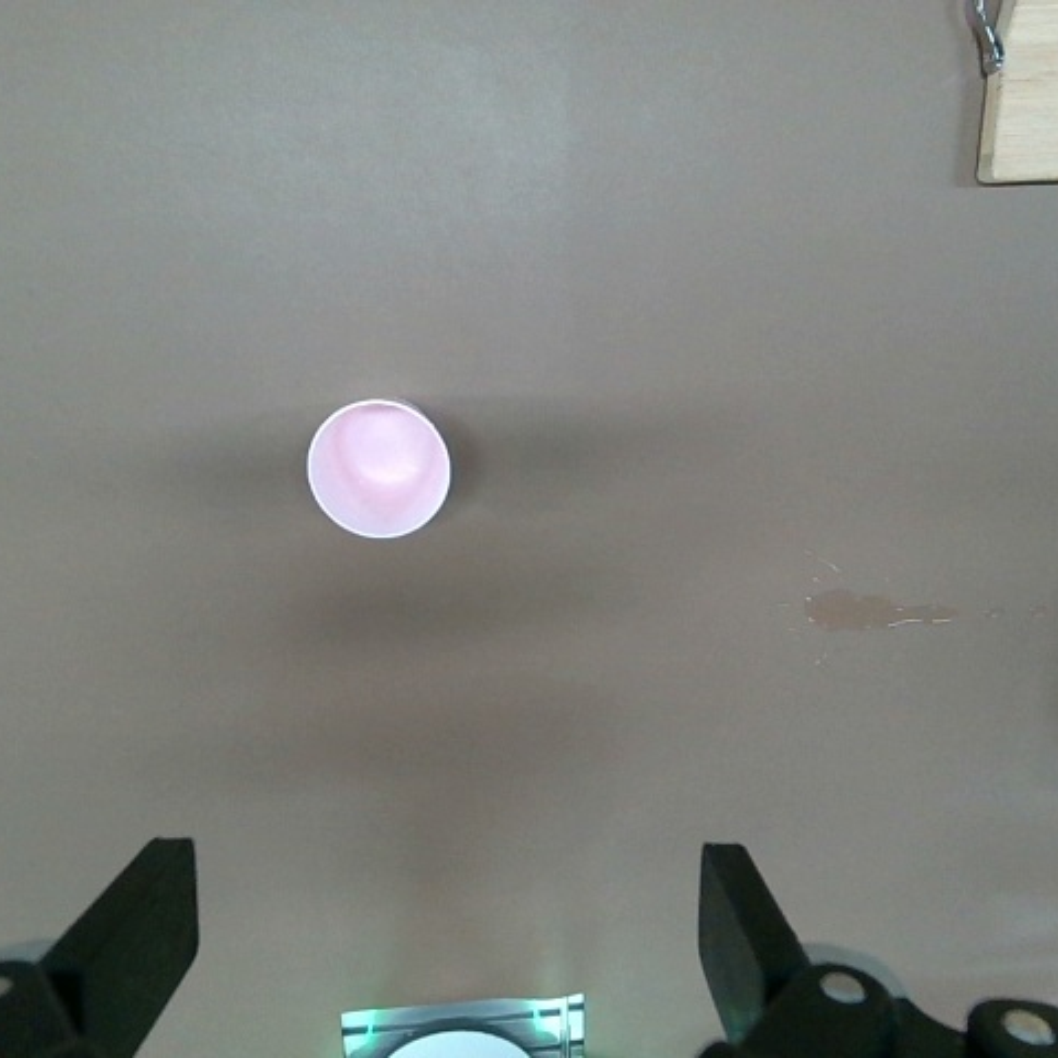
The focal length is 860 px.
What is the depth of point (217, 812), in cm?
61.2
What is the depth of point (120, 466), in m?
0.53
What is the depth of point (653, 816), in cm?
64.3
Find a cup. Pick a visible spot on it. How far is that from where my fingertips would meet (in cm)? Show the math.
Where the fingertips would meet: pixel (453, 861), depth ≈ 16.4 cm
Cup: pixel (382, 468), depth ≈ 53.7 cm
Forward = object depth - fingertip depth = 53.7 - 16.4 = 37.3 cm
Right of the fingertips ≈ -6.8 cm
Down from the fingertips ≈ -10.6 cm
Distance = sqrt(forward^2 + right^2 + down^2) = sqrt(37.3^2 + (-6.8)^2 + (-10.6)^2) = 39.4 cm
